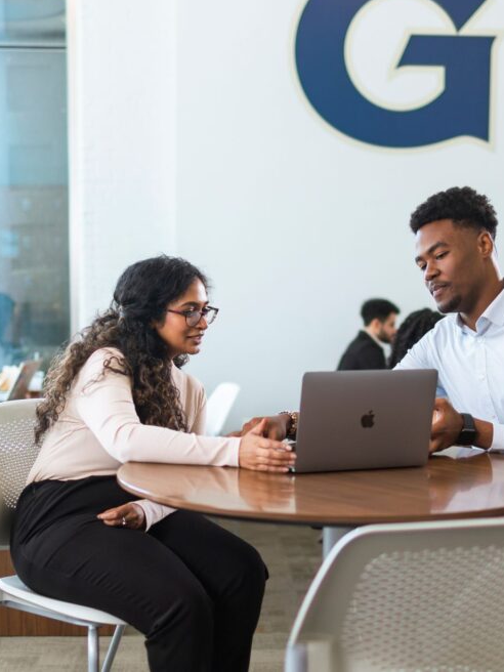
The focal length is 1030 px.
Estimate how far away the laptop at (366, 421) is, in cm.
228.1
